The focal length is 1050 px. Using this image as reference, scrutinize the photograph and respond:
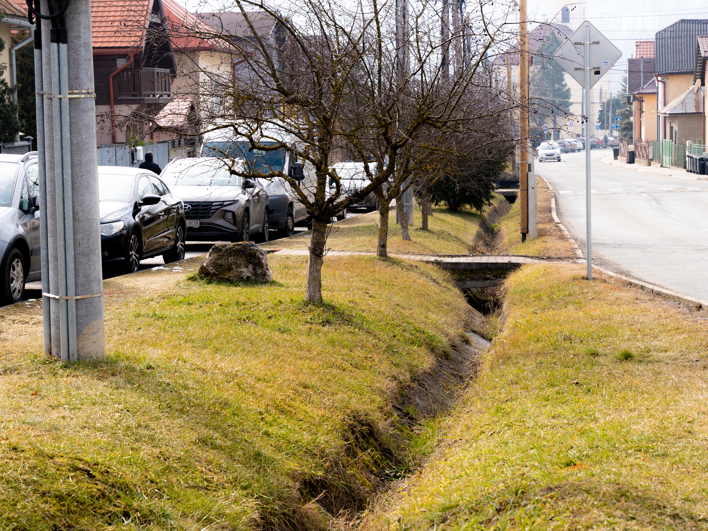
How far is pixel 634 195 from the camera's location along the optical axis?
40801 mm

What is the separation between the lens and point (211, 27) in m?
11.5

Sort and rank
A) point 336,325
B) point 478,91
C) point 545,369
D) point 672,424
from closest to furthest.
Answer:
point 672,424 → point 545,369 → point 336,325 → point 478,91

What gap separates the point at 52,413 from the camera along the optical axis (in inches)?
235

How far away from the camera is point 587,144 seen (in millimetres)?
13901

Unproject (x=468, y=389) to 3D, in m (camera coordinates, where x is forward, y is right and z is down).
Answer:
(10.46, 1.14, 1.24)

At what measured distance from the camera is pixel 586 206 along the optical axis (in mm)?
18529

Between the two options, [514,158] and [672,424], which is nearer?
[672,424]

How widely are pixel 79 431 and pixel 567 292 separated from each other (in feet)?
28.8

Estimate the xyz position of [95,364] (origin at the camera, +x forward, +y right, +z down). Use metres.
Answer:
(7.25, -1.77, 0.68)

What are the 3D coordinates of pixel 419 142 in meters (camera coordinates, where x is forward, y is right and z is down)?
(12.94, 0.81, -1.51)

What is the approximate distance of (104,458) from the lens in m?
5.46

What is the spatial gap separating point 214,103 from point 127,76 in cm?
3535

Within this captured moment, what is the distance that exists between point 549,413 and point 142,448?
291 cm

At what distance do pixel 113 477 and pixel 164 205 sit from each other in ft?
37.3

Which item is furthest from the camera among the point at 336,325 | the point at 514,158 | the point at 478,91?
the point at 514,158

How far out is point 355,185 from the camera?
3090 cm

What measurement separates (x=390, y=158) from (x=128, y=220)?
193 inches

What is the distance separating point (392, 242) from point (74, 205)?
45.3ft

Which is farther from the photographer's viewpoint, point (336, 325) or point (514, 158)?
point (514, 158)

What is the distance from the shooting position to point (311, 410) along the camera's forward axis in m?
7.77

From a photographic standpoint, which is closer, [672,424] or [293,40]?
[672,424]

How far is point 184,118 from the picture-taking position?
13050mm
